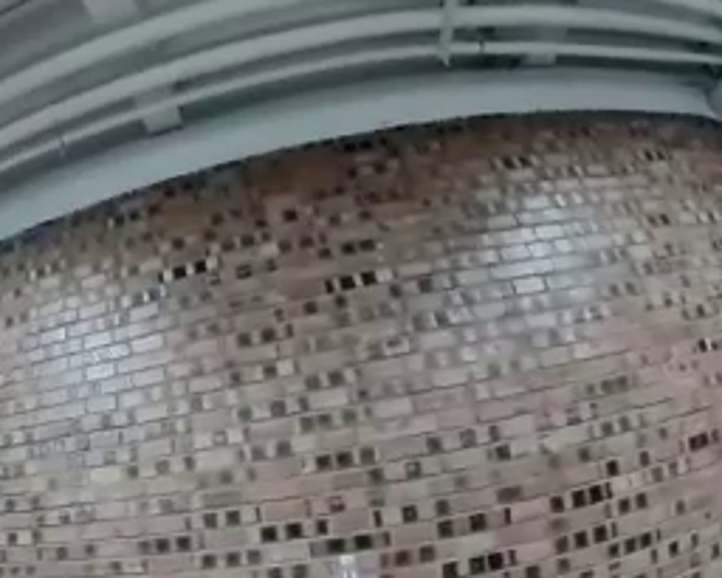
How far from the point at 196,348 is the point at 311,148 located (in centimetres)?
88.9

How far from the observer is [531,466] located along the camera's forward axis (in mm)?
1282

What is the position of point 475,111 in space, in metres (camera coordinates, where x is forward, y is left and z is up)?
(1.865, -0.481, 0.704)

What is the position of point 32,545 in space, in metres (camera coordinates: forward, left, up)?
(0.897, 0.985, -0.801)

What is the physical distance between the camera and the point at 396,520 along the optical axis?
45.33 inches

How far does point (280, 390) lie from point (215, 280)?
1.438 feet

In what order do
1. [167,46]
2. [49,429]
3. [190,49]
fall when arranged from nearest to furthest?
1. [49,429]
2. [190,49]
3. [167,46]

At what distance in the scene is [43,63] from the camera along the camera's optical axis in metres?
1.126

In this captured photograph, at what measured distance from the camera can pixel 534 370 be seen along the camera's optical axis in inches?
55.64

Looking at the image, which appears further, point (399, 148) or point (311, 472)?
point (399, 148)

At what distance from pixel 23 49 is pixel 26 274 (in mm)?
963

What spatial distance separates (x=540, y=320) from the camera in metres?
1.495

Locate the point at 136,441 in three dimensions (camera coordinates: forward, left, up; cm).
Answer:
(112.2, 65.9, -45.4)

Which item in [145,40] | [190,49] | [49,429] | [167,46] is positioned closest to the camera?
[49,429]

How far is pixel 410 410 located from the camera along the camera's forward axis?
4.257 ft

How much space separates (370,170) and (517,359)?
805mm

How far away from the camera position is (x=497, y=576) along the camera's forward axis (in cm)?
112.6

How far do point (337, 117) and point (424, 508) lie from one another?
4.679 feet

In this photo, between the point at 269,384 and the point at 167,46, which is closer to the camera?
the point at 269,384

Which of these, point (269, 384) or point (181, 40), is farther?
point (181, 40)

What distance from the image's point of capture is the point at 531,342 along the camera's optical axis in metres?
1.455

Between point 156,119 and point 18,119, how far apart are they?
55.2 centimetres

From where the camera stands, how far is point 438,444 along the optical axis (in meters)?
1.267
